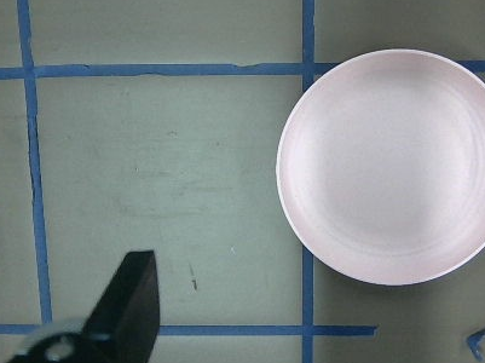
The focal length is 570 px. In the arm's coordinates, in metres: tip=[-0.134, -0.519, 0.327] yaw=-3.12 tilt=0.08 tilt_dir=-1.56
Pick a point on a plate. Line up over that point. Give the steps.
Plate: pixel (398, 159)
Spot straight below the gripper: (308, 126)
Offset right in the image ≈ 0.075 m
Offset up in the image ≈ -0.030 m
Image right, in the arm's axes = (cos(yaw), sin(yaw)) = (cos(-3.12), sin(-3.12)) = (-1.000, -0.022)
Image up, in the arm's axes = (-sin(yaw), cos(yaw)) = (0.022, -1.000)
Move = offset right × image right + offset up × image up = 0.075 × (-1.000, -0.022) + (-0.030) × (0.022, -1.000) = (-0.076, 0.028) m
Target = tip + move = (-0.134, -0.519) + (-0.076, 0.028) = (-0.210, -0.491) m
Distance to move = √((-0.076)² + 0.028²) = 0.081 m
Already lined up (within 0.02 m)? 0.081 ≥ 0.02, so no
